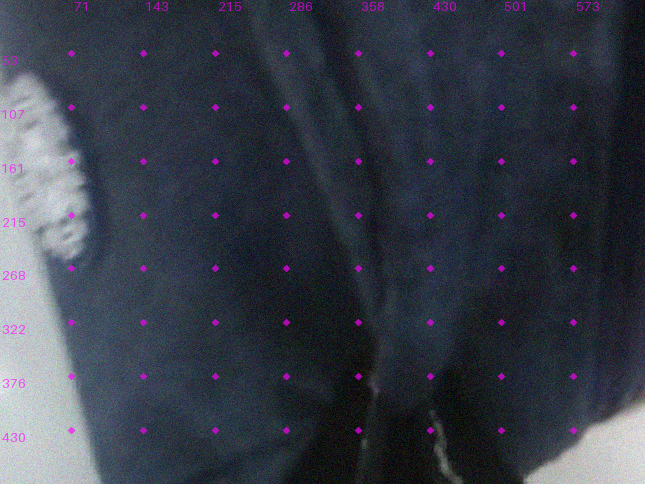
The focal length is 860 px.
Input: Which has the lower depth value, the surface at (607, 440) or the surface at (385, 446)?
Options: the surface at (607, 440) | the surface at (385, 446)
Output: the surface at (385, 446)
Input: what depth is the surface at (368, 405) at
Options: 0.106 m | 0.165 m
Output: 0.106 m
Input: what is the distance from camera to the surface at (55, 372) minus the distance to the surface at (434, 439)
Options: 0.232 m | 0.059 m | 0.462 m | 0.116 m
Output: 0.116 m
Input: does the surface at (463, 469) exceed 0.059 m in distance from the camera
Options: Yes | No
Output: Yes
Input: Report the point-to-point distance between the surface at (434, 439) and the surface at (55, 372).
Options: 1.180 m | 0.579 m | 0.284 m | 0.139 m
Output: 0.139 m
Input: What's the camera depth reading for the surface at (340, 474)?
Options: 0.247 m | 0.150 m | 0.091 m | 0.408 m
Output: 0.091 m
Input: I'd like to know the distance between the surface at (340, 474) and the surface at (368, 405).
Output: 0.016 m.
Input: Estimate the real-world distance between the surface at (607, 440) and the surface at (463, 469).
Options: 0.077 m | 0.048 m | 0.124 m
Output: 0.124 m
